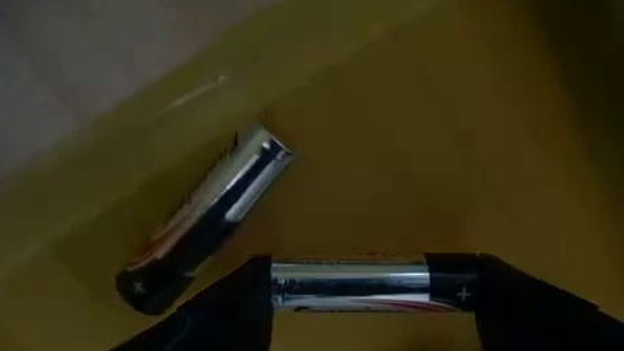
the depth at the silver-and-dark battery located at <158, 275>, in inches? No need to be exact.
Estimated at 4 inches.
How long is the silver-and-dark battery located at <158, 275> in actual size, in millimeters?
around 48 millimeters
